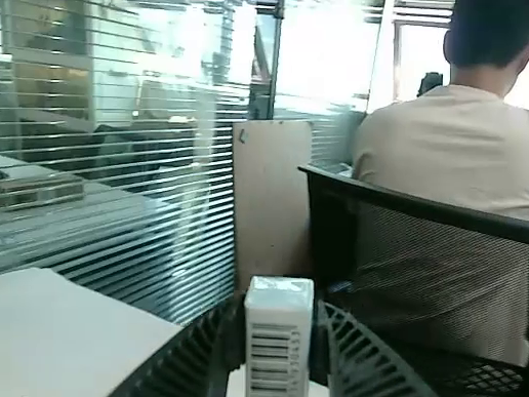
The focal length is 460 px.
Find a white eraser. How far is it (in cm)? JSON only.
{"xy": [278, 303], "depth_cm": 12.0}
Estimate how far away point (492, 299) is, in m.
0.782
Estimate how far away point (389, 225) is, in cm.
82.8
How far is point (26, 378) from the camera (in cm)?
53.4
